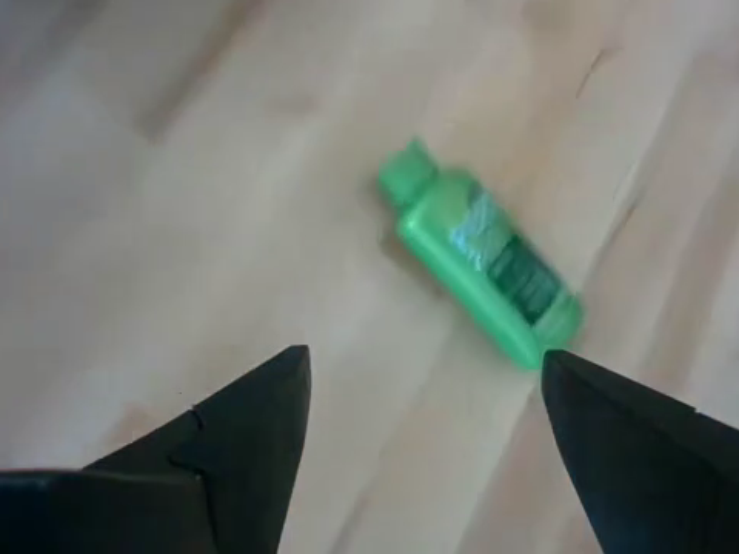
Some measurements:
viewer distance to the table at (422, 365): 19.8 centimetres
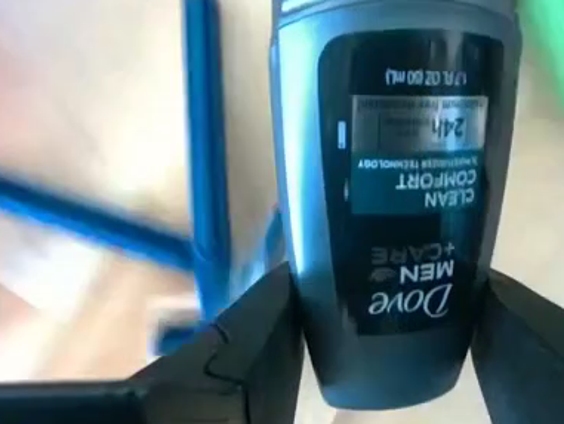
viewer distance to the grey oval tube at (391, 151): 7.0 centimetres
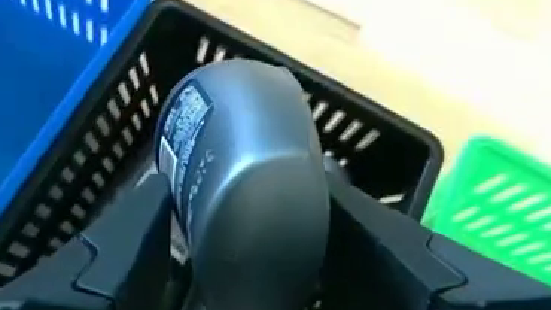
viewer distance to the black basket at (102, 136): 16.1 centimetres
